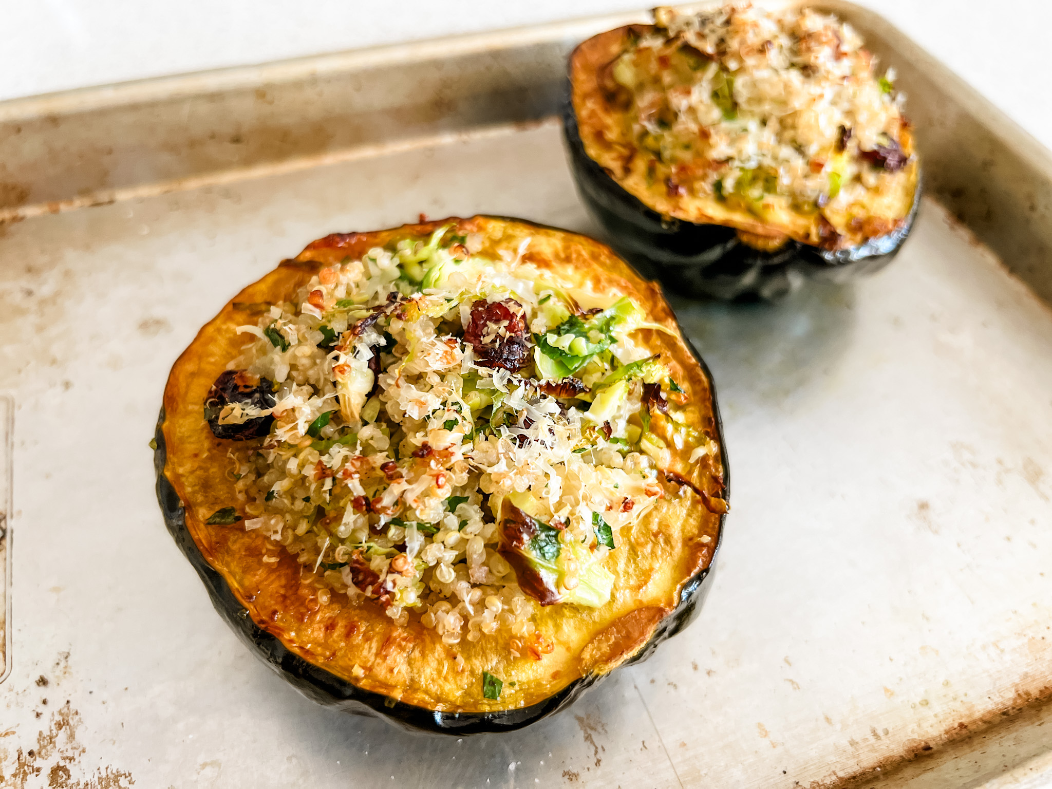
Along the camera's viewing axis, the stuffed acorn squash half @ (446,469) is 22.2 centimeters out.
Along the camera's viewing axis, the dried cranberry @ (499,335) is 23.2 centimeters out.
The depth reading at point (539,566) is 22.1 centimeters.
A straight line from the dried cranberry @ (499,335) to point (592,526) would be 4.5 centimeters long.
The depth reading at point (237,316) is 25.6 centimeters.
